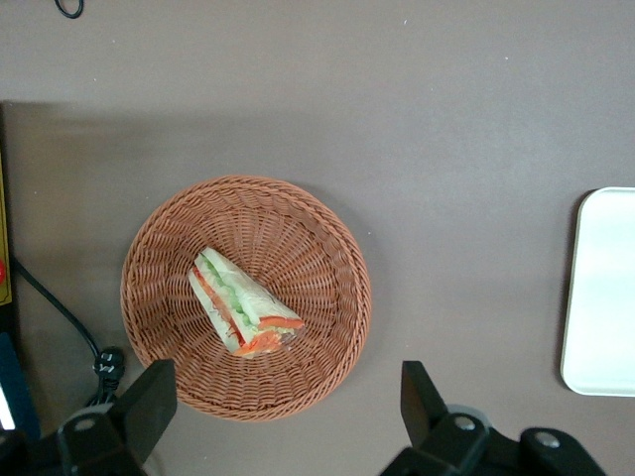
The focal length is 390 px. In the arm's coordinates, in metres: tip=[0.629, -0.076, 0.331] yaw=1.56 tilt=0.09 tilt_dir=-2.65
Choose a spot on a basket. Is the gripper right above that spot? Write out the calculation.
Basket: pixel (309, 249)
Going straight down, the gripper lands at: (319, 262)
Offset right in the image ≈ -0.013 m
Offset up in the image ≈ 0.017 m
Image right, in the arm's axes = (cos(yaw), sin(yaw)) = (cos(1.56), sin(1.56)) = (0.011, 1.000)
Image up, in the arm's axes = (-sin(yaw), cos(yaw)) = (-1.000, 0.011)
Move = offset right × image right + offset up × image up = -0.013 × (0.011, 1.000) + 0.017 × (-1.000, 0.011) = (-0.017, -0.013) m
Target = tip + move = (0.629, -0.076) + (-0.017, -0.013) = (0.612, -0.089) m
Distance to move = √((-0.017)² + (-0.013)²) = 0.021 m
Lined up (within 0.02 m)? 0.021 ≥ 0.02, so no
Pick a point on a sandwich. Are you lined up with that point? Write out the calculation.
Sandwich: pixel (241, 315)
Going straight down, the gripper lands at: (319, 262)
Offset right in the image ≈ -0.074 m
Offset up in the image ≈ -0.038 m
Image right, in the arm's axes = (cos(yaw), sin(yaw)) = (cos(1.56), sin(1.56)) = (0.011, 1.000)
Image up, in the arm's axes = (-sin(yaw), cos(yaw)) = (-1.000, 0.011)
Move = offset right × image right + offset up × image up = -0.074 × (0.011, 1.000) + (-0.038) × (-1.000, 0.011) = (0.037, -0.074) m
Target = tip + move = (0.629, -0.076) + (0.037, -0.074) = (0.666, -0.150) m
Distance to move = √(0.037² + (-0.074)²) = 0.083 m
Lined up (within 0.02 m)? 0.083 ≥ 0.02, so no
